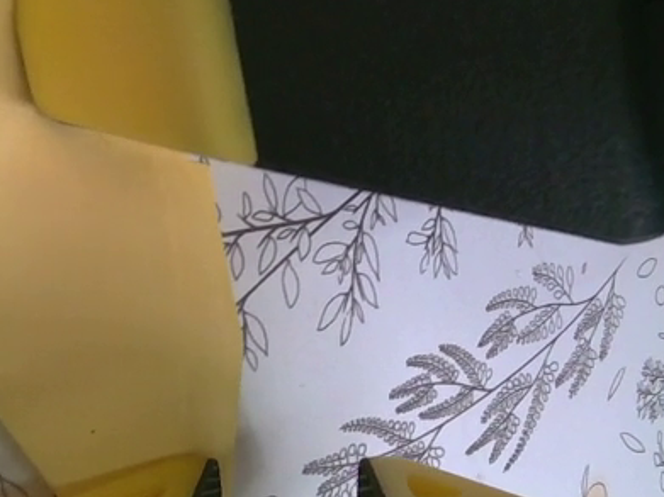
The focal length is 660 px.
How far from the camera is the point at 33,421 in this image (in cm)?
8.0

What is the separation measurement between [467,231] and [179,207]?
6.6 cm

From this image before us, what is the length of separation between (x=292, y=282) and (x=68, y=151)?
0.136 ft

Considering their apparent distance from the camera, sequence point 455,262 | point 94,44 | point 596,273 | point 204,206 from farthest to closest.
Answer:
point 596,273, point 455,262, point 204,206, point 94,44

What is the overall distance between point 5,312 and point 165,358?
0.023m

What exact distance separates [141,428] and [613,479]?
5.27 inches

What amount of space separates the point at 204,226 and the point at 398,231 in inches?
1.63

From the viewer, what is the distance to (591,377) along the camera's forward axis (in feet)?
0.551

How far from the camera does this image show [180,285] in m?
0.094

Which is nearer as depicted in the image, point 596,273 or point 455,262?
point 455,262

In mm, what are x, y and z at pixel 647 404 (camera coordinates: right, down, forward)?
(86, 42, 187)

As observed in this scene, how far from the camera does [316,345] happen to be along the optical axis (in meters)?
0.111

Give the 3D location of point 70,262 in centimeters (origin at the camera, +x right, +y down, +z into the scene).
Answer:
(-3.4, 0.2, 8.4)

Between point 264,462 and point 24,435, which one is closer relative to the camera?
point 24,435

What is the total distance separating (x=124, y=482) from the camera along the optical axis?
0.260 feet

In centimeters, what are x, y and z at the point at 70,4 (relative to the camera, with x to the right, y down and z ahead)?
(-2.7, -2.6, 6.7)

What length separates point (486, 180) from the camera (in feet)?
0.179

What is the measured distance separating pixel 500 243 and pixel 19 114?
0.101 m

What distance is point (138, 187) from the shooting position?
0.294 ft

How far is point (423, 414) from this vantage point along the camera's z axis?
128mm

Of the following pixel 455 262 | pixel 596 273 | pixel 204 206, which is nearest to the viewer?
pixel 204 206

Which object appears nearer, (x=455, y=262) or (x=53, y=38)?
(x=53, y=38)

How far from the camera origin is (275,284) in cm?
10.6
